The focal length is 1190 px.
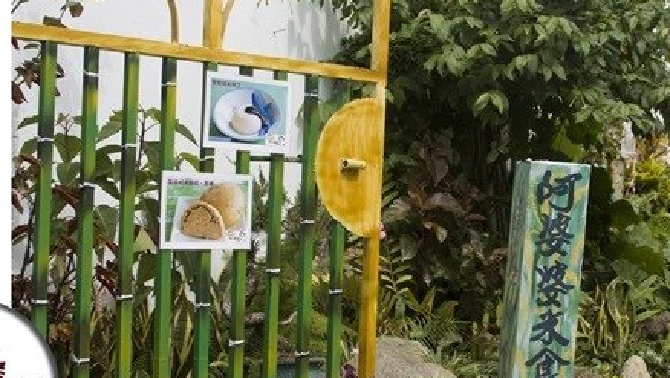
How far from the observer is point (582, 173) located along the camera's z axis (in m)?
6.38

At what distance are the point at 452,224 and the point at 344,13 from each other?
1501 mm

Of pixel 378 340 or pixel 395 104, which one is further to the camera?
pixel 395 104

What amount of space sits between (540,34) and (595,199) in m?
1.88

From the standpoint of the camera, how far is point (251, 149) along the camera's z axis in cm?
481

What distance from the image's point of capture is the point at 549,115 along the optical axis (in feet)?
26.3

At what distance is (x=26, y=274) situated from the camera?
5120 millimetres

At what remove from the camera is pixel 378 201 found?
5.27 metres

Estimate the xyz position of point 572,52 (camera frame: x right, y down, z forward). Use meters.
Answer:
(1.43, -0.82, 7.07)

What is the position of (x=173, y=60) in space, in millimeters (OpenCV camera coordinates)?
(-618, -492, 4595)

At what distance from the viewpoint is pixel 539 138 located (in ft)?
25.5

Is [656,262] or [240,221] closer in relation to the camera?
[240,221]

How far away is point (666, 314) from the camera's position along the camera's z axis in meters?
8.06

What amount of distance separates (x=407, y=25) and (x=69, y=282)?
3.00 m

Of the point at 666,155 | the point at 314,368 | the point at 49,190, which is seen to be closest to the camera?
the point at 49,190

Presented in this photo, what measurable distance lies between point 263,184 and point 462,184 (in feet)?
4.93

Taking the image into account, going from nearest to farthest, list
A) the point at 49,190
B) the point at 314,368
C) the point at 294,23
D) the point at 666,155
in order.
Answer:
the point at 49,190 → the point at 314,368 → the point at 294,23 → the point at 666,155

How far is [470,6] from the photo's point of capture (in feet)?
23.3

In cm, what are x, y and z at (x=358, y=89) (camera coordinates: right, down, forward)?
(14, -58, 696)

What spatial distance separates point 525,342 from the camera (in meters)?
6.22

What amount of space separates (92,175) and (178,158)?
46.2 inches

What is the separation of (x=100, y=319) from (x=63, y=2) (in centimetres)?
164

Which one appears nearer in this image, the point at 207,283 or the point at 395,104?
the point at 207,283
